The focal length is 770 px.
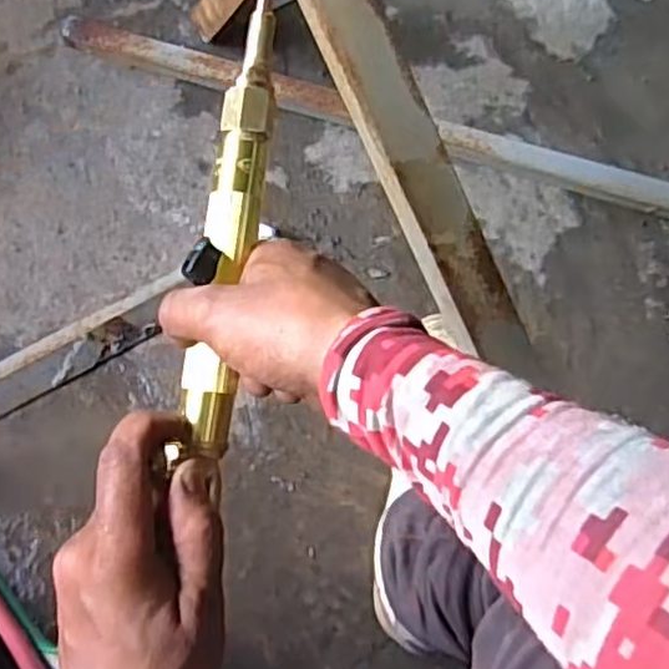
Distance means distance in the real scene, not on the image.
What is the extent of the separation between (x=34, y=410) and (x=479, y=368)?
59.6 centimetres

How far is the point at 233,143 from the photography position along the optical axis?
389 mm

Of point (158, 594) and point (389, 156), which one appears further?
point (389, 156)

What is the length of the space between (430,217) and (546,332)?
0.346 metres

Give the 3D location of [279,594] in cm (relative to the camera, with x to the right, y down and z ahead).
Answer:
(-5.5, 23.5, 75.5)

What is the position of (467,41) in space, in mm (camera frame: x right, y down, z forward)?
(157, -350, 905)

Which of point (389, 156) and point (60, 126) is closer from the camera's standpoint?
point (389, 156)

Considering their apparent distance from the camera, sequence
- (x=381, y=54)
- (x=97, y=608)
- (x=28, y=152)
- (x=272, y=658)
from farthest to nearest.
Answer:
(x=28, y=152)
(x=272, y=658)
(x=381, y=54)
(x=97, y=608)

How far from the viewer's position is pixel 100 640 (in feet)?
1.083

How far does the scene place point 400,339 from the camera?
299 millimetres

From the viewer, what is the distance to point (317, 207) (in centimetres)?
83.5

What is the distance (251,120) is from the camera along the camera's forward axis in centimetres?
39.1

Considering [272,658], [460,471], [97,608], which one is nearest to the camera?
[460,471]

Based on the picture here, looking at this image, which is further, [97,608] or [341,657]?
[341,657]

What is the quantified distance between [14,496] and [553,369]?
0.548 m

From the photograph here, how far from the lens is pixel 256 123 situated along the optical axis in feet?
1.285

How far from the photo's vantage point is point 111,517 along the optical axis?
0.333 meters

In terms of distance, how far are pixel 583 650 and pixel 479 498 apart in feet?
0.163

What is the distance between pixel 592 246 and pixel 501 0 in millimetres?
324

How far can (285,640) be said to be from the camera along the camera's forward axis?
29.51 inches

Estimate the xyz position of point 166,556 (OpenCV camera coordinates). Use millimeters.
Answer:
(-73, 93, 339)

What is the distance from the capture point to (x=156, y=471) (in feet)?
1.153

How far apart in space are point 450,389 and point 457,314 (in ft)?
0.872
